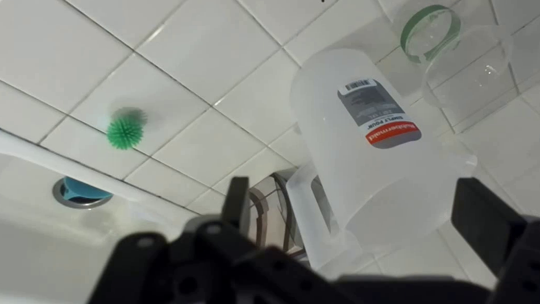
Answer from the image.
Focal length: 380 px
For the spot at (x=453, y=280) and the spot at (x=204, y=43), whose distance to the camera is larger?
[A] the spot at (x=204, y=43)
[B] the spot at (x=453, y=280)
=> A
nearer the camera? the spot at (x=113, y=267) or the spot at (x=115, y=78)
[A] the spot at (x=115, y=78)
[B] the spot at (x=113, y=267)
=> B
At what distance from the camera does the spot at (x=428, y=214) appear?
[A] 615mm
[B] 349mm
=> B
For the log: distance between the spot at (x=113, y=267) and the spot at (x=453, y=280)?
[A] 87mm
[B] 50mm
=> A
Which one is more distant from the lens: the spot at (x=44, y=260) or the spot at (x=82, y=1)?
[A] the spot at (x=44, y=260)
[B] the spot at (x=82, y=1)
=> A
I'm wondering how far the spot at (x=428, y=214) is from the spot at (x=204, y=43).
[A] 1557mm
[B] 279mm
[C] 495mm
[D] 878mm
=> B
